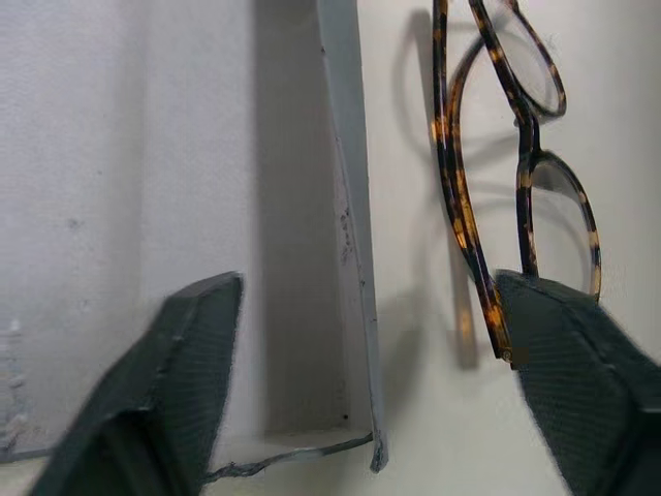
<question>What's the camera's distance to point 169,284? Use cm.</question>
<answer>10.9 cm</answer>
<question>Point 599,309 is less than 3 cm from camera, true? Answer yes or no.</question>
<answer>no</answer>
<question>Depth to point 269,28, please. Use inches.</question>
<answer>5.2 in</answer>
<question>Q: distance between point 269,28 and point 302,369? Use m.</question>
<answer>0.107 m</answer>
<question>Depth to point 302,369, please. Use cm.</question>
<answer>11.0 cm</answer>
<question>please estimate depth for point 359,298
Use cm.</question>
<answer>11.7 cm</answer>
